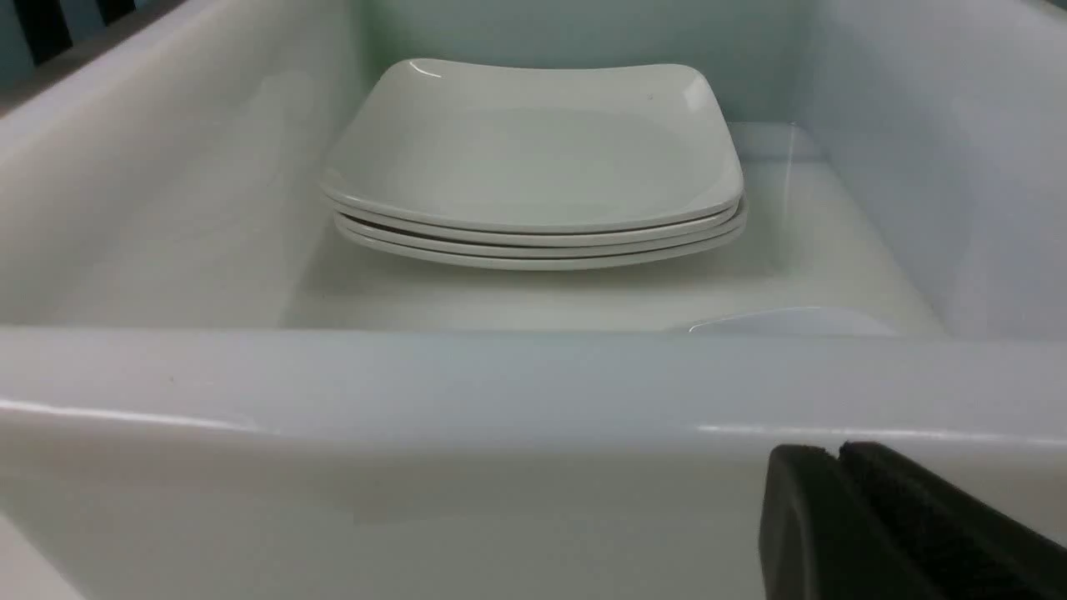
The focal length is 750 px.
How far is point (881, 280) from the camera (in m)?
0.420
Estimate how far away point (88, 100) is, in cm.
24.3
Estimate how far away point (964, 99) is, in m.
0.380
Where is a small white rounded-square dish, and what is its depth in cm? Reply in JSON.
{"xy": [483, 148], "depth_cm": 48.9}
